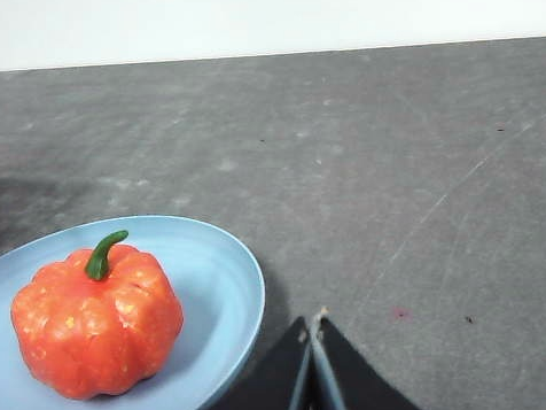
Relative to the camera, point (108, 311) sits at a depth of 9.7 inches.
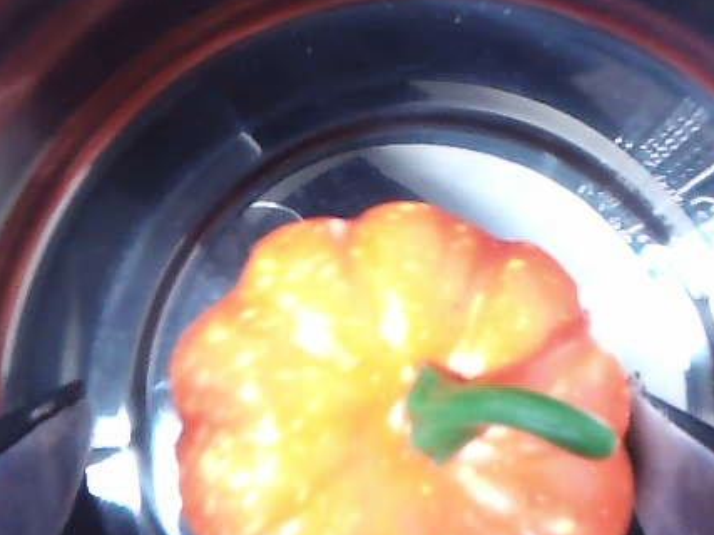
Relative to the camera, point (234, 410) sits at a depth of 4.0 inches.
